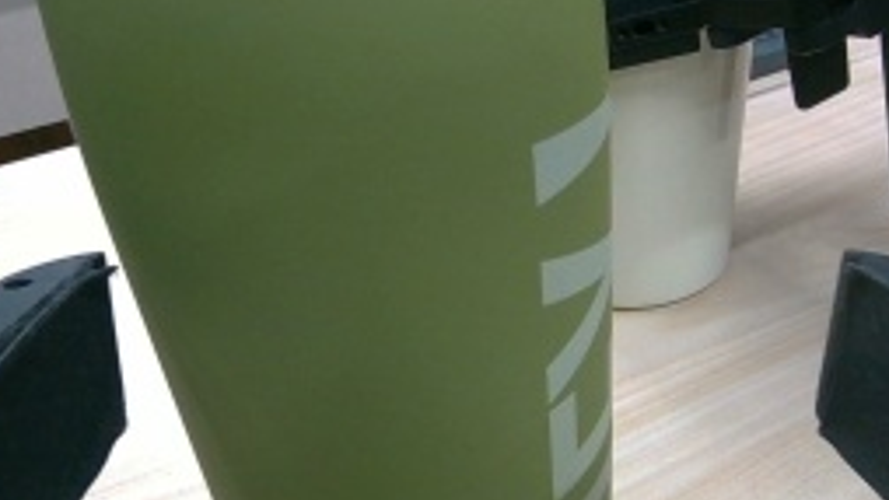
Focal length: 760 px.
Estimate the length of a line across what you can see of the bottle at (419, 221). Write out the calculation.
Actual size ~ 6.0 cm
Opposite edges: (111, 227), (608, 218)
Size in pixels = sqrt((608 - 111)**2 + (227 - 218)**2) = 497 px
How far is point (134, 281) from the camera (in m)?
0.084
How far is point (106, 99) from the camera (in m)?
0.077
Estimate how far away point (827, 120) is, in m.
0.376
